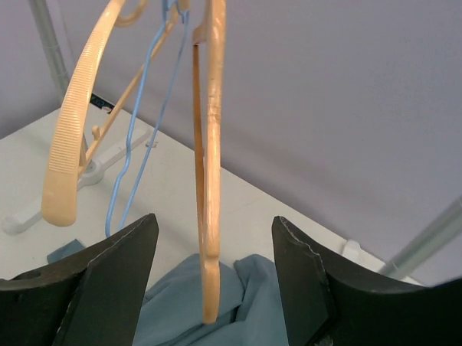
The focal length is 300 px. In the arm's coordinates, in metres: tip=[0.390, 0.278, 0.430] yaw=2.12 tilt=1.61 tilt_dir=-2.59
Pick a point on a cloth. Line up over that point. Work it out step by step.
Cloth: at (246, 337)
Spot straight below the gripper: (201, 289)
Offset right in the image ≈ 0.086 m
Offset up in the image ≈ 0.045 m, ignoring height (the point only appears below the landing spot because of the viewpoint)
Image right, in the arm's axes = (cos(yaw), sin(yaw)) = (cos(2.12), sin(2.12)) = (-0.522, 0.853)
Image up, in the arm's axes = (-sin(yaw), cos(yaw)) = (-0.853, -0.522)
Move = offset right × image right + offset up × image up = 0.086 × (-0.522, 0.853) + 0.045 × (-0.853, -0.522) = (-0.083, 0.050) m
Goal = tip + move = (0.390, 0.278) + (-0.083, 0.050) = (0.307, 0.328) m
Distance to move = √((-0.083)² + 0.050²) = 0.097 m
Already lined up (within 0.02 m)? 0.097 ≥ 0.02, so no
